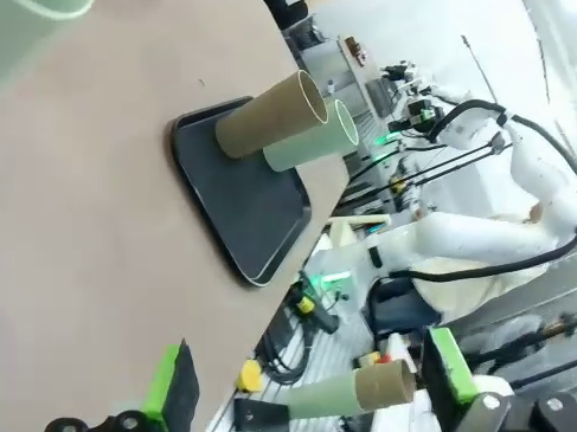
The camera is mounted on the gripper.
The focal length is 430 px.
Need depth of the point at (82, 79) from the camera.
approx. 42 cm
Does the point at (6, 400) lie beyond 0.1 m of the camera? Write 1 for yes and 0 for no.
1
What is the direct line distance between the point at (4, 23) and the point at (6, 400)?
approx. 25 cm
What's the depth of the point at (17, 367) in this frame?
approx. 26 cm
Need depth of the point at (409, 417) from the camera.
approx. 119 cm
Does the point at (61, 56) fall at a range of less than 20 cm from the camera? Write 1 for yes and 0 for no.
0
